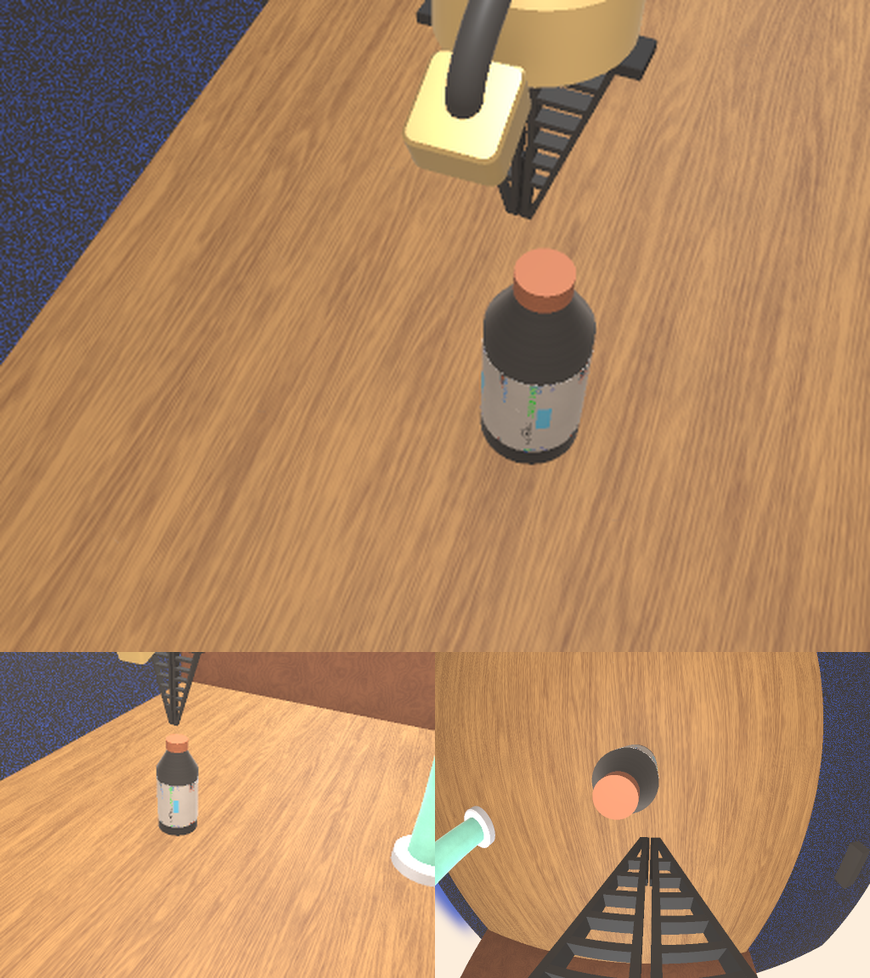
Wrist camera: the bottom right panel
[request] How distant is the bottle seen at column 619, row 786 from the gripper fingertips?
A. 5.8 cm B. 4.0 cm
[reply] B
